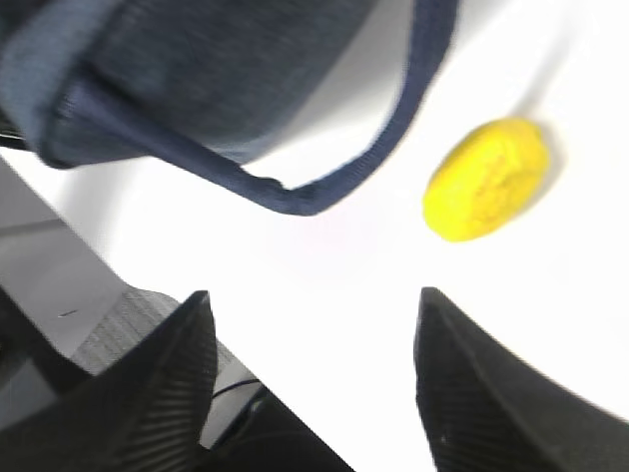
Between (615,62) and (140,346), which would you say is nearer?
(140,346)

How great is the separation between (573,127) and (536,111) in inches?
0.73

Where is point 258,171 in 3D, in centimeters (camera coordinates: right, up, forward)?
(-3.9, 4.4, 33.3)

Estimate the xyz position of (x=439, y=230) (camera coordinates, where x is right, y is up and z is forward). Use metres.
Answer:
(0.061, 0.003, 0.240)

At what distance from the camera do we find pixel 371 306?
1.027ft

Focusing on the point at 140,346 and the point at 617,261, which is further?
the point at 617,261

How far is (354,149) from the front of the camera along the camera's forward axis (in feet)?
0.973

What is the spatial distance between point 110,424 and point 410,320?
0.252 m

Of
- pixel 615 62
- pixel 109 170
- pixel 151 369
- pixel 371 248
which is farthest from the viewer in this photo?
pixel 109 170

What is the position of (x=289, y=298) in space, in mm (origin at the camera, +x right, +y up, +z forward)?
(-18, -44, 341)

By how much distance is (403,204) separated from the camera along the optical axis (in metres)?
0.292

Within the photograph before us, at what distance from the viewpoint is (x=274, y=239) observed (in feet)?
1.110

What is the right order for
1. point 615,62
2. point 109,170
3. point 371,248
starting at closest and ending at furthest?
point 615,62 < point 371,248 < point 109,170

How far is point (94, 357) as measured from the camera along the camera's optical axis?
1.654 meters

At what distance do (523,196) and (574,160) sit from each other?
0.114 ft

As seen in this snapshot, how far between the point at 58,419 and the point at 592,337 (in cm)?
26.2

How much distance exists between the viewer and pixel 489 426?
0.075 m

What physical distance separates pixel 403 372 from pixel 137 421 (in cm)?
26.1

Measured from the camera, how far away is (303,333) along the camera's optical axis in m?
0.341

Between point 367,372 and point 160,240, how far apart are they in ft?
0.623

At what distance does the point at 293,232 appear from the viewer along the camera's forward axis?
0.330m

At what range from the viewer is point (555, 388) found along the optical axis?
0.252ft

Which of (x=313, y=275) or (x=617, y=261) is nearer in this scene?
(x=617, y=261)
